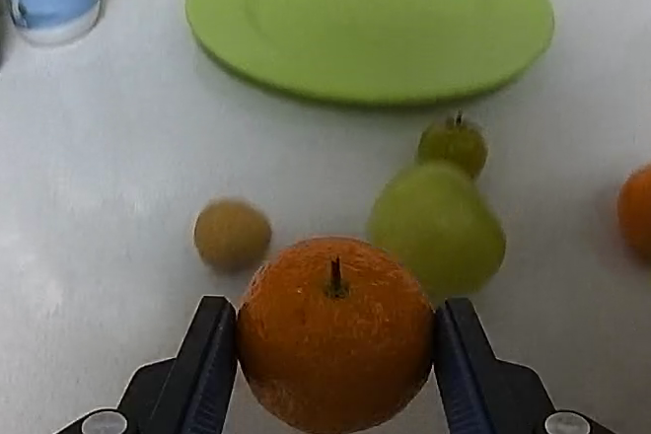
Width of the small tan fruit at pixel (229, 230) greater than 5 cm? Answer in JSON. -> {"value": false}
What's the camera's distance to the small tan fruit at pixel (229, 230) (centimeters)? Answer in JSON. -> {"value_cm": 22}
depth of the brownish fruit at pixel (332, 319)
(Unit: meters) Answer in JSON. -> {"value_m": 0.10}
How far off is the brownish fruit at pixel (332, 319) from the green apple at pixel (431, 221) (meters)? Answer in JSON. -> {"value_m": 0.10}
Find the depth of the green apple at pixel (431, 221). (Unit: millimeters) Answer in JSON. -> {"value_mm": 194}
